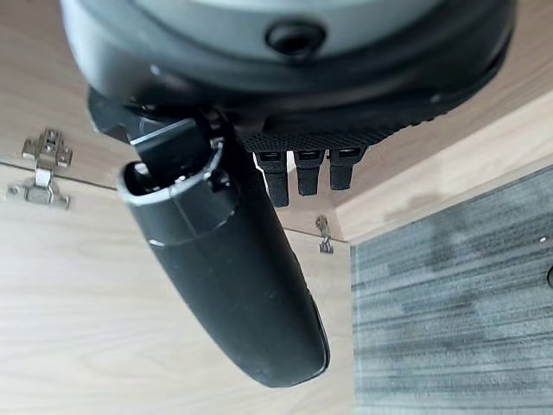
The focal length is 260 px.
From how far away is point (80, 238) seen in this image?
13.53 inches

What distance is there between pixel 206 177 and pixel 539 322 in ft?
2.230

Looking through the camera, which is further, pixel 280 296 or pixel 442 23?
pixel 280 296

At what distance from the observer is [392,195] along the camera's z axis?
635 millimetres

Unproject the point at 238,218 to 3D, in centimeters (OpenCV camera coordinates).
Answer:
(-0.9, 0.1, 6.1)

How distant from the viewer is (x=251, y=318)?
0.074 m

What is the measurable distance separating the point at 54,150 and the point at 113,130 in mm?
381

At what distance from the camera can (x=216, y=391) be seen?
1.438ft

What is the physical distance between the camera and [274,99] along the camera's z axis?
52 millimetres

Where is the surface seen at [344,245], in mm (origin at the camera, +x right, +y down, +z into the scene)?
(188, 83, 716)

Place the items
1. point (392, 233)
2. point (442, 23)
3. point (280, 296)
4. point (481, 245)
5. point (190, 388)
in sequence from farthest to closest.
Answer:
point (392, 233)
point (481, 245)
point (190, 388)
point (280, 296)
point (442, 23)

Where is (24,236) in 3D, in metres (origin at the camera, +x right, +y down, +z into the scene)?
(-0.295, 0.025, 0.309)

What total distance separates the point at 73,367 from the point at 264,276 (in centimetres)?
39.4

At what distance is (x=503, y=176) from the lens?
1.663 feet

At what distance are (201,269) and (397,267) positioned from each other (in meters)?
0.695

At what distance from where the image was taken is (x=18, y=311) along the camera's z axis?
0.298 metres

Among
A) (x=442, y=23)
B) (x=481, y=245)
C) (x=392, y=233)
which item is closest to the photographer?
(x=442, y=23)

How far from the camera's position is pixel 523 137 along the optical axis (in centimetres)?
47.2

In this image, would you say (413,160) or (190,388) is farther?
(413,160)

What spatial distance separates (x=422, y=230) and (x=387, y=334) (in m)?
0.275

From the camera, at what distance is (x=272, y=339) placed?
0.260 feet

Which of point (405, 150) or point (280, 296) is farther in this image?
point (405, 150)

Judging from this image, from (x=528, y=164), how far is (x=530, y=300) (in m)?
0.252
